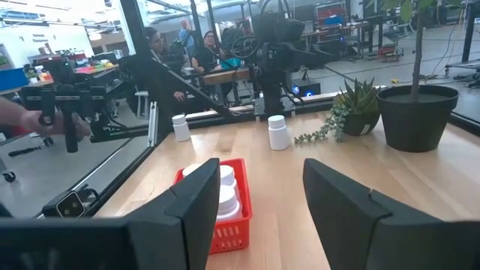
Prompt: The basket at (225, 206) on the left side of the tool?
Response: yep

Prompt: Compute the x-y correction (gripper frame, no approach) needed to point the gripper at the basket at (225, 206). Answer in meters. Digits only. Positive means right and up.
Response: (-0.027, -0.121)

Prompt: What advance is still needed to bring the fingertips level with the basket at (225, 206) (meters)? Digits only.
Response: 0.140

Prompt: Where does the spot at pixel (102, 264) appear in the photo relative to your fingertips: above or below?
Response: below

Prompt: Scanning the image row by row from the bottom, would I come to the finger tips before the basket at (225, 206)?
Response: nope

